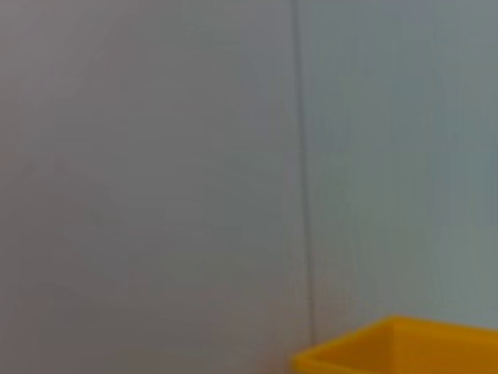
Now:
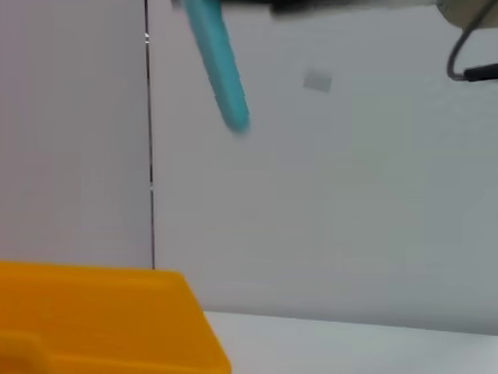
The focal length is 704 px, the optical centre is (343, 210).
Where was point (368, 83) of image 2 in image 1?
out of view
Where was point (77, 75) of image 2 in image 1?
[465, 152]
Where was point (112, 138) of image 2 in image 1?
[489, 201]
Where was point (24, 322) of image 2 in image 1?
out of view
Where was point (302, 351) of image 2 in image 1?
out of view
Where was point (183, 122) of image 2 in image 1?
out of view
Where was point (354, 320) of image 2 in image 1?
out of view
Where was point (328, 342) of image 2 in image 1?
out of view
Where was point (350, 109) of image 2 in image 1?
out of view
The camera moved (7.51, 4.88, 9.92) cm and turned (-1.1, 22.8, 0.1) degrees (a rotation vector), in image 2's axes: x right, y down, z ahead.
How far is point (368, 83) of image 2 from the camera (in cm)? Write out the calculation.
Same point in image 1: out of view, so can't triangulate
Estimated depth ≈ 75.2 cm
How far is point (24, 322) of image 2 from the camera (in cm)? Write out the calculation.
Same point in image 1: out of view, so can't triangulate
Estimated depth ≈ 47.5 cm
